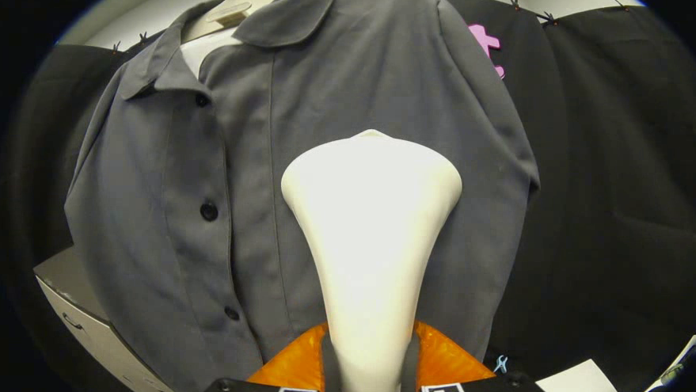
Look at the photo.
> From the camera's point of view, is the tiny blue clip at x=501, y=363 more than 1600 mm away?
no
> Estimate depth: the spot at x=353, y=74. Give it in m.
0.154 m
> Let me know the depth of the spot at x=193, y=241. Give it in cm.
17.6 cm
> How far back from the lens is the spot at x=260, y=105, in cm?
16.3 cm
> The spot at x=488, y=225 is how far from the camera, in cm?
14.3 cm
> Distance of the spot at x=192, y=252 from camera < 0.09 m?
no
